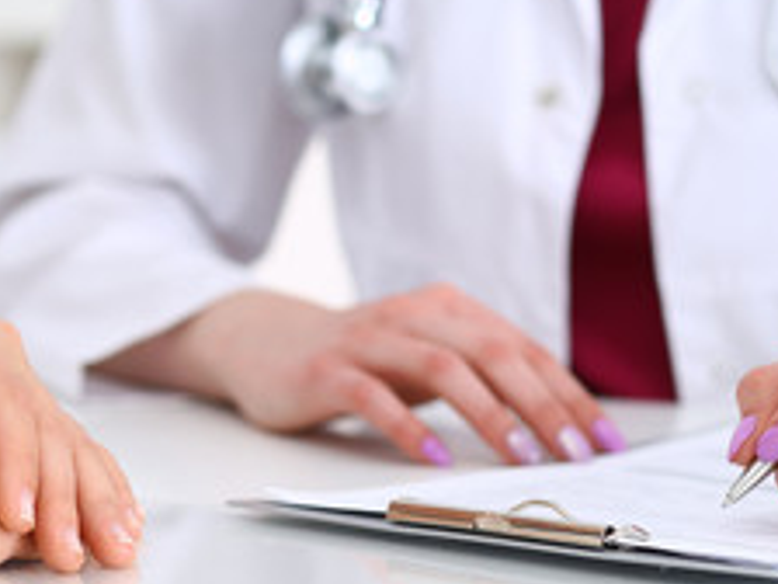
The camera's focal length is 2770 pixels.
For this image, determine the depth of the clipboard clip. I need it in centimeters. Reply in plain English. The depth of the clipboard clip is 78 centimetres.
